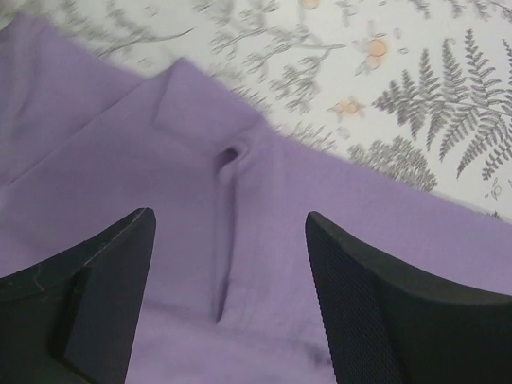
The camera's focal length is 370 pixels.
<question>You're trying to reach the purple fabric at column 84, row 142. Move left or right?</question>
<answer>Should be left.</answer>
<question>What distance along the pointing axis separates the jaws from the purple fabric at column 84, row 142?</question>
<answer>Approximately 7.1 cm.</answer>
